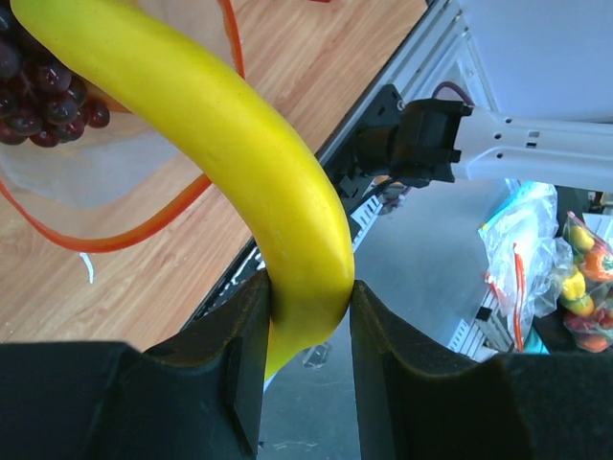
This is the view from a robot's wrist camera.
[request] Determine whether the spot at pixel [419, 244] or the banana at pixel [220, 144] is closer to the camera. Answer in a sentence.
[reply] In the comparison between the spot at pixel [419, 244] and the banana at pixel [220, 144], the closer to the camera is the banana at pixel [220, 144].
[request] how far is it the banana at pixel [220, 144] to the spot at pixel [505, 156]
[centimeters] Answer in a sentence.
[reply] Measured point to point, the banana at pixel [220, 144] and the spot at pixel [505, 156] are 31.7 centimeters apart.
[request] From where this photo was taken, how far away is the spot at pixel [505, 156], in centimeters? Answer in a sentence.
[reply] The distance between the lens and the spot at pixel [505, 156] is 34.6 centimeters.
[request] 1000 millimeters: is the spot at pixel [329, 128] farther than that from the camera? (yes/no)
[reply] no
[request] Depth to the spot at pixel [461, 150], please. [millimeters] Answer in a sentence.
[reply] The z-distance from the camera to the spot at pixel [461, 150] is 363 millimeters.
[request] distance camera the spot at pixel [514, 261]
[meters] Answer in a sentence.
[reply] The distance between the lens and the spot at pixel [514, 261] is 0.794 meters.
